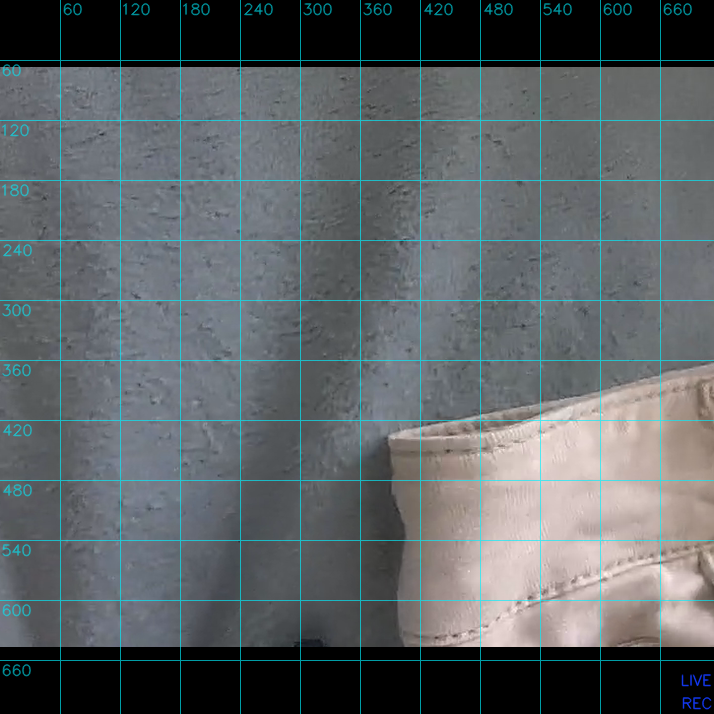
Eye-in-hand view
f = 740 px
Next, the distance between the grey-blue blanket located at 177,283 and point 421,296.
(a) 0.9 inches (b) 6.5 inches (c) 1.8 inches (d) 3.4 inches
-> (c) 1.8 inches
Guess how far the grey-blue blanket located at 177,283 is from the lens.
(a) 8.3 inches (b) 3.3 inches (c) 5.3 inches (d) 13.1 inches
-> (c) 5.3 inches
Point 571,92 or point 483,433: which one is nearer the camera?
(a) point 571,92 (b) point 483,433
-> (b) point 483,433
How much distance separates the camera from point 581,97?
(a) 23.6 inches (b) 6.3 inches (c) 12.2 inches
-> (b) 6.3 inches
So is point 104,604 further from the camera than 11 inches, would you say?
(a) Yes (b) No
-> (b) No
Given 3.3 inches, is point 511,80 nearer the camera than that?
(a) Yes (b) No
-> (b) No
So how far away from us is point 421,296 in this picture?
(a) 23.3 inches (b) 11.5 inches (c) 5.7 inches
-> (c) 5.7 inches
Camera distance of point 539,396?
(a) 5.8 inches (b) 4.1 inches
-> (a) 5.8 inches
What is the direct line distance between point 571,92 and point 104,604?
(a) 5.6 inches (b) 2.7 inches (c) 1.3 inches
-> (a) 5.6 inches
